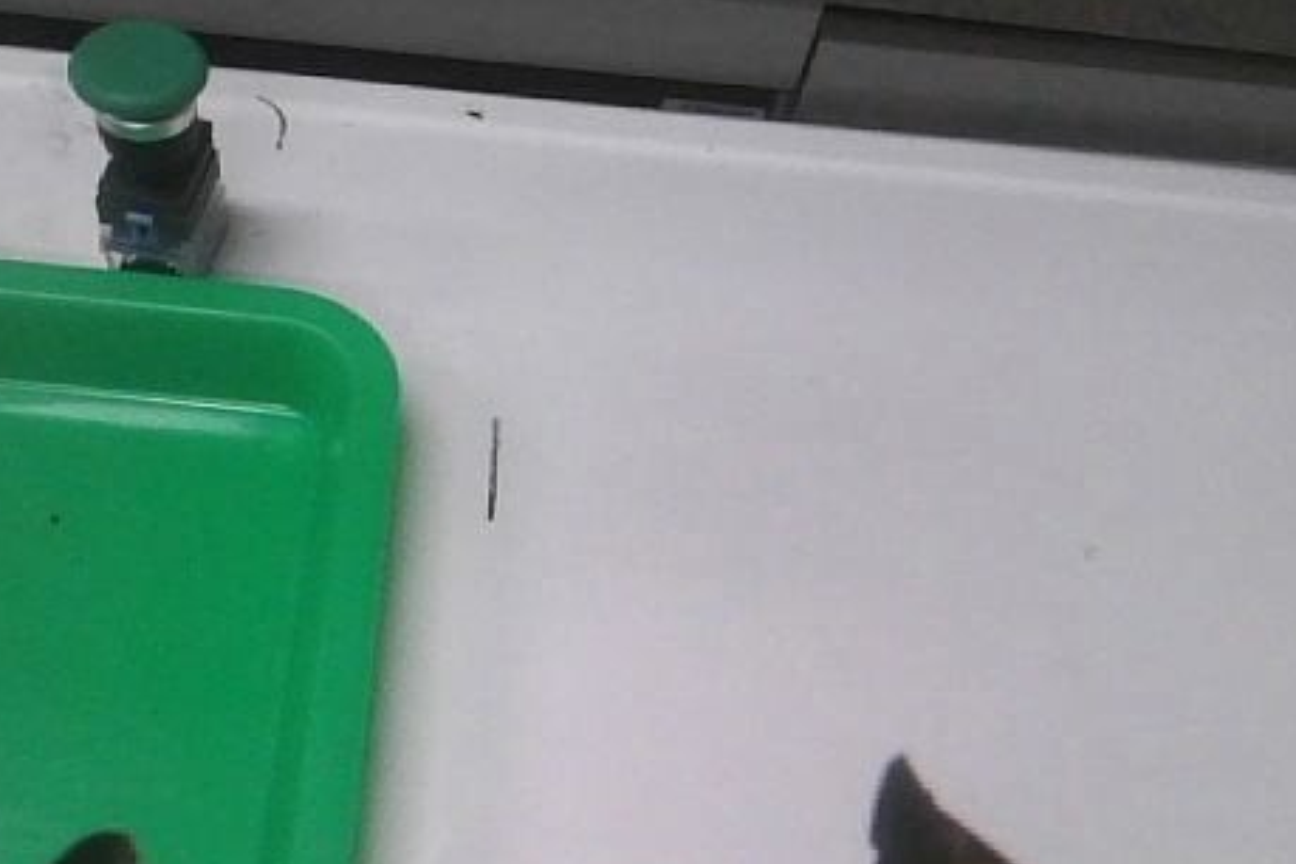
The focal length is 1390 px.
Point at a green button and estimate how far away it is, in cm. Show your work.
Pixel: (136, 69)
Opposite edges: (69, 70), (207, 70)
Size in the image = 207 - 69 = 138 px
Real size ~ 3.7 cm
Distance = focal length * real size / size in the image = 1390 * 3.7 / 138 = 37.3 cm
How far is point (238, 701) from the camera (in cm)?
36.5
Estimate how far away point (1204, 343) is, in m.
0.470
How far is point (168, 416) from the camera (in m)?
0.414
